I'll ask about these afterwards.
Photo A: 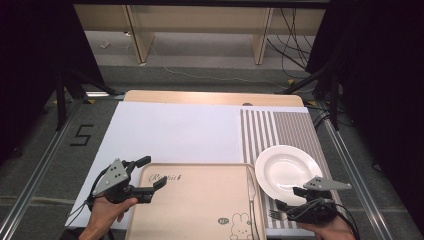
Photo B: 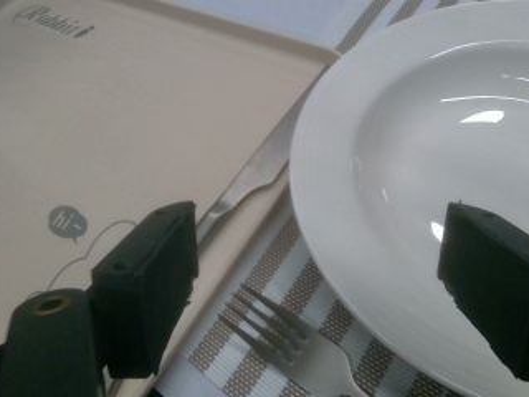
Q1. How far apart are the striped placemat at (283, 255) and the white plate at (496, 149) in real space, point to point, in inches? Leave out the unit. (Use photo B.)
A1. 5

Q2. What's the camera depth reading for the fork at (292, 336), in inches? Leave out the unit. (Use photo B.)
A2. 7

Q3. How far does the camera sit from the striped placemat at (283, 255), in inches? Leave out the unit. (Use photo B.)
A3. 7

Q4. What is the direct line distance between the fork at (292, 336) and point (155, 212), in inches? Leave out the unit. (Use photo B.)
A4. 4

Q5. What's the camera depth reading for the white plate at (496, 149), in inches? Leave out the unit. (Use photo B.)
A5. 7

